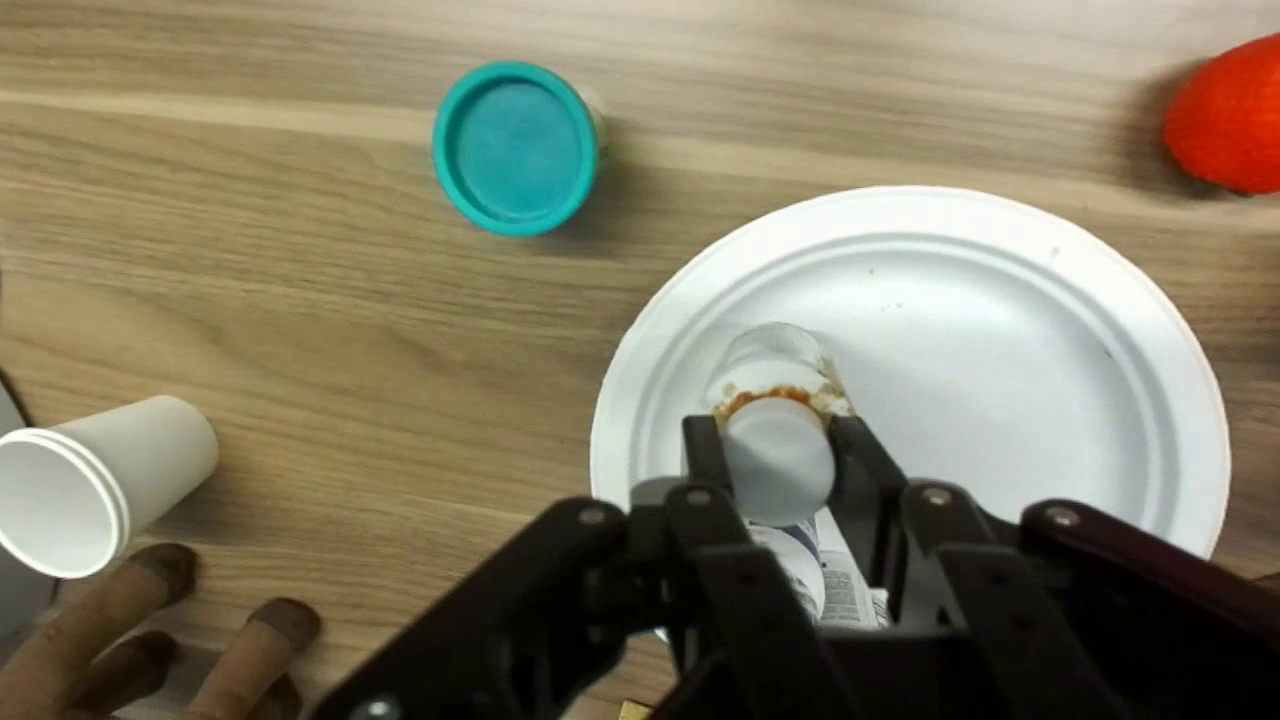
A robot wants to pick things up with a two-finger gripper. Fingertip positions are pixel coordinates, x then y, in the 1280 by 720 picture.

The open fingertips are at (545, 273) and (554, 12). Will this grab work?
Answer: Yes

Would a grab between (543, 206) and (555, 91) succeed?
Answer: No

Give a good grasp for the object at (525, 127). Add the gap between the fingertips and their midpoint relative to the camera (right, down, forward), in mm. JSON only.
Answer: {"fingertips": [[532, 34], [552, 254]], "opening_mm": 71, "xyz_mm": [-34, -72, 247]}

